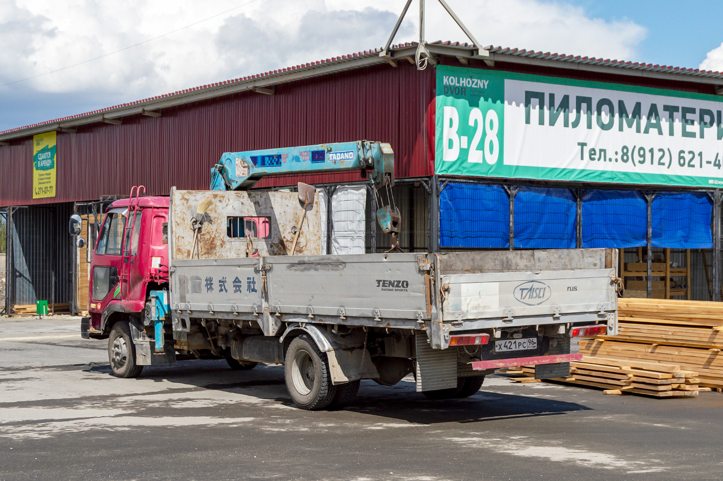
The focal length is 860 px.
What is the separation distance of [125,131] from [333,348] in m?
21.2

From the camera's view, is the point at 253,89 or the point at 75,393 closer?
the point at 75,393

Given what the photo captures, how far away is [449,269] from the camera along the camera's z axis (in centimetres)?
930

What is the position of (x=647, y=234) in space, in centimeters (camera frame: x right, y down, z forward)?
(749, -15, 2261)

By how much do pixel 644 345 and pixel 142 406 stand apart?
7.44 m

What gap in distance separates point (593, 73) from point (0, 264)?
28641 mm

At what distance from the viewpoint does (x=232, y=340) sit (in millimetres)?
11984

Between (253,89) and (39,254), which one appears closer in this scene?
(253,89)

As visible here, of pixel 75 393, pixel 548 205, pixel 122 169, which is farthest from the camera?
pixel 122 169

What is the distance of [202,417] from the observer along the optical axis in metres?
9.92

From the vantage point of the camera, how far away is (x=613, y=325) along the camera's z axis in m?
9.95

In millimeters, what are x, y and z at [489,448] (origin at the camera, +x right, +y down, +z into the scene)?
(1197, 1941, 8070)

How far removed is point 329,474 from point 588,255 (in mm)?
4770

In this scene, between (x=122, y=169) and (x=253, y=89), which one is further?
(x=122, y=169)

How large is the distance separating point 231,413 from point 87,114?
2147 centimetres

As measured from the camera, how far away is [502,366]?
9352 millimetres

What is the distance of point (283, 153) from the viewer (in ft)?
42.4

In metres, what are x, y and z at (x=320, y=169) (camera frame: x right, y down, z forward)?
(-0.58, -1.02, 12.37)

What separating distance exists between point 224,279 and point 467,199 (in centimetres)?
979

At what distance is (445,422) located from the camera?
964 cm

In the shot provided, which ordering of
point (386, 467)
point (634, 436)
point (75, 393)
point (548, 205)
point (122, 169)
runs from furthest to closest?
point (122, 169)
point (548, 205)
point (75, 393)
point (634, 436)
point (386, 467)

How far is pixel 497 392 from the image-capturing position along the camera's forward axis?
1203cm

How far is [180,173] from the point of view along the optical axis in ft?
88.0
